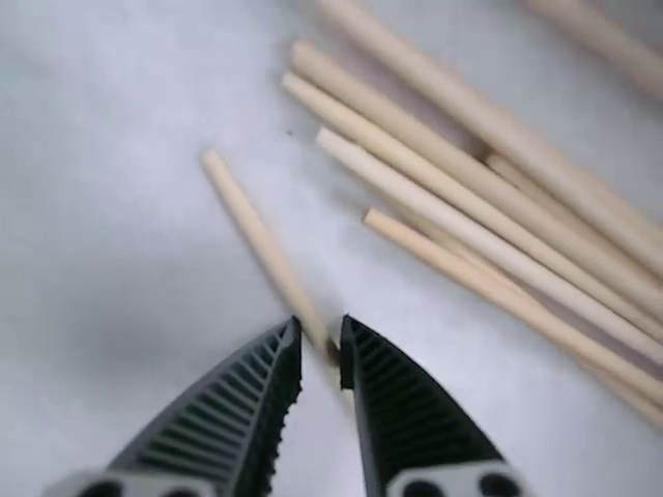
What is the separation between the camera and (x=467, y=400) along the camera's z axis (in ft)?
0.443

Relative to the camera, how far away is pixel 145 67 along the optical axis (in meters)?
0.096

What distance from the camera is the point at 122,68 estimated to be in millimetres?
96

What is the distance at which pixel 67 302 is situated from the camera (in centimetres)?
12.0

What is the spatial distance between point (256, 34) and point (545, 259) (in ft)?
0.263

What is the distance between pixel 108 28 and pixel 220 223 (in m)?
0.045

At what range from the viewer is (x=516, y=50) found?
9.3 cm

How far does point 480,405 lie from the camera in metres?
0.136

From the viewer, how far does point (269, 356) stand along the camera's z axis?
111 mm

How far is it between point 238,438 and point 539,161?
8.1cm

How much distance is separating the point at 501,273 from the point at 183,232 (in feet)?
0.250

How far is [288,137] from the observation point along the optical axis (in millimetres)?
102

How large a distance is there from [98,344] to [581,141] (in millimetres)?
126

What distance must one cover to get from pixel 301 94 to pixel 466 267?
54mm

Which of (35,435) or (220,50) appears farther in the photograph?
(35,435)

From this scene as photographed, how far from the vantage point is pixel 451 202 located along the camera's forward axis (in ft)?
0.343

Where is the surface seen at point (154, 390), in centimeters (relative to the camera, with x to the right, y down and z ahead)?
(-4.6, 4.1, 13.2)

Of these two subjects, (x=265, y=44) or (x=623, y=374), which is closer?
(x=265, y=44)

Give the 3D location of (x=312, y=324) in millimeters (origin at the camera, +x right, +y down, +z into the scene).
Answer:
(-2, 21, 122)

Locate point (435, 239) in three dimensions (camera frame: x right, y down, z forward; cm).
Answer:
(2.7, -0.1, 11.0)

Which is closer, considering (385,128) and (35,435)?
(385,128)
